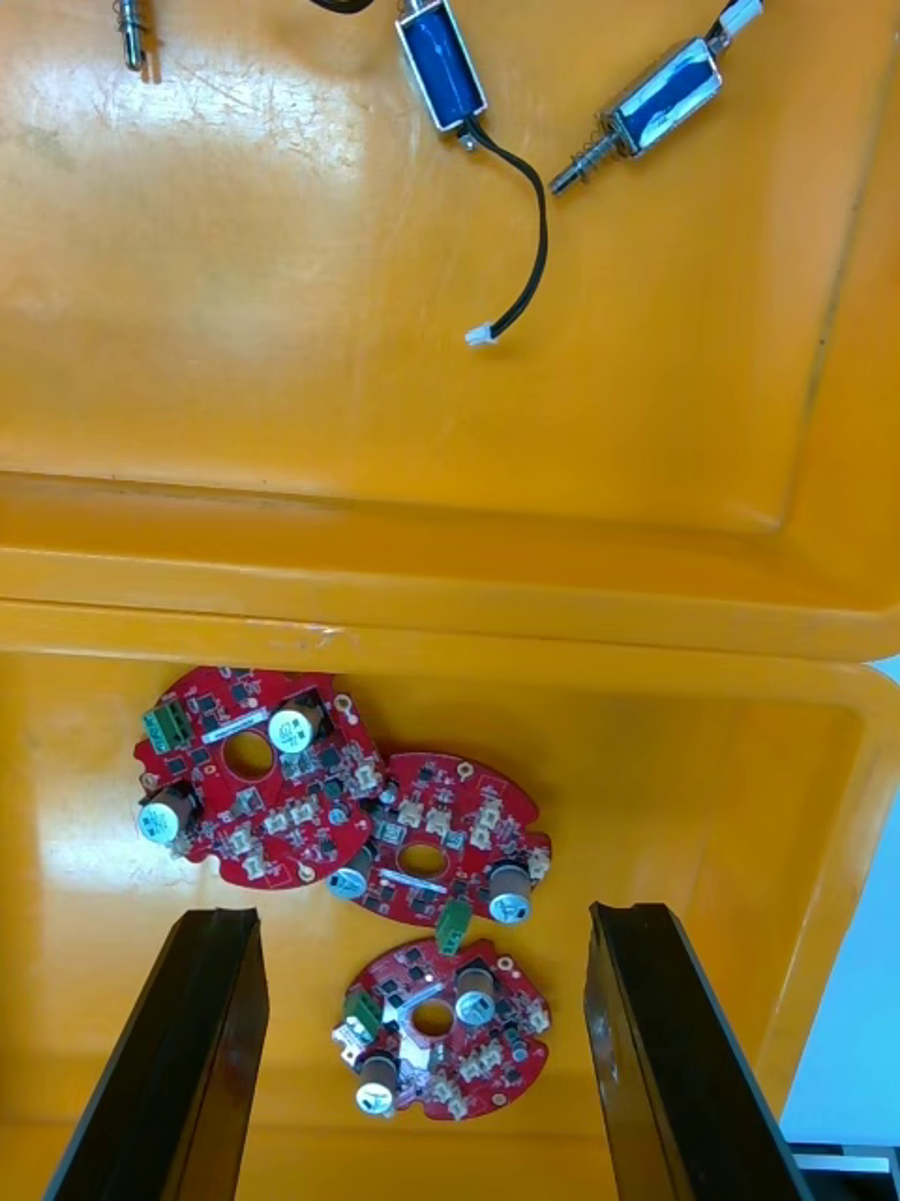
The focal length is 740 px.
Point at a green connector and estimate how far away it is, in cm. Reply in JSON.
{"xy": [454, 920], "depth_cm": 29.6}
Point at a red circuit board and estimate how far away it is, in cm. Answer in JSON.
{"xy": [310, 815], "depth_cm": 26.7}
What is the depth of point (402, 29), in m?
0.200
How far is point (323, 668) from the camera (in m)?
0.204
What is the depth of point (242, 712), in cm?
26.9
